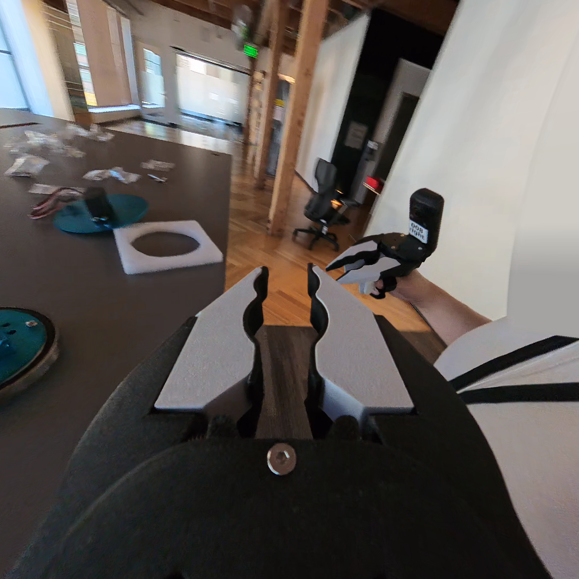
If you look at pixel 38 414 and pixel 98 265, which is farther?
pixel 98 265

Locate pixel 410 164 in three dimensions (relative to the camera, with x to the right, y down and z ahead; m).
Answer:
(1.405, -1.444, 2.812)

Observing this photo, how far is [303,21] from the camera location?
2.158m

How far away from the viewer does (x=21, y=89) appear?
4484mm

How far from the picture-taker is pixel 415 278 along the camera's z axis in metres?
0.405

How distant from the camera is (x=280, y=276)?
254.7 centimetres

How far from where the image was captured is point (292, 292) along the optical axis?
2368 millimetres

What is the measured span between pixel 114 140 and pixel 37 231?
0.660 m

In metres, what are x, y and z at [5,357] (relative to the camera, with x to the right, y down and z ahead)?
(-0.192, 0.046, 0.164)

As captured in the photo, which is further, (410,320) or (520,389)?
(410,320)

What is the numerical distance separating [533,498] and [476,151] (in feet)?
8.826

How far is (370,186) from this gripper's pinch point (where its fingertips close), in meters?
3.886

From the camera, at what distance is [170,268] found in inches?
12.12

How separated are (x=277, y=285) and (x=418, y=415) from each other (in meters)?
2.346

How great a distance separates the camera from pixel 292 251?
3.083 meters

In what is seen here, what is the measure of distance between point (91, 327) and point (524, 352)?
403mm

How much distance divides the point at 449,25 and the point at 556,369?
5.802 metres

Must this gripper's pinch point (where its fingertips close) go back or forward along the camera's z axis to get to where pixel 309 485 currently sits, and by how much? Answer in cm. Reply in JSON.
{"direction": "back", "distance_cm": 10.6}

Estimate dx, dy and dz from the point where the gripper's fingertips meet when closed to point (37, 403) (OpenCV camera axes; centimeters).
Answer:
(-16.7, 9.0, 0.9)

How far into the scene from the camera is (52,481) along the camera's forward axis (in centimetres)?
13.4

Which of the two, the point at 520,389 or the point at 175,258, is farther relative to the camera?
the point at 175,258

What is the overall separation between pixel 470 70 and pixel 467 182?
40.21 inches

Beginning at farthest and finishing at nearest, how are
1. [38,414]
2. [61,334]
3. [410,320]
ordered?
[410,320], [61,334], [38,414]

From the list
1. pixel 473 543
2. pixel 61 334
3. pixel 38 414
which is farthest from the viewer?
pixel 61 334

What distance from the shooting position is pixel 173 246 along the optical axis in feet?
1.160

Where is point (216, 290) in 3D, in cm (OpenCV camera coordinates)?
(-8.9, 0.2, 29.6)

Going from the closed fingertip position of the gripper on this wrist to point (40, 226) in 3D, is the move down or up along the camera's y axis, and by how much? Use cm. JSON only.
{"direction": "up", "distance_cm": 6.9}
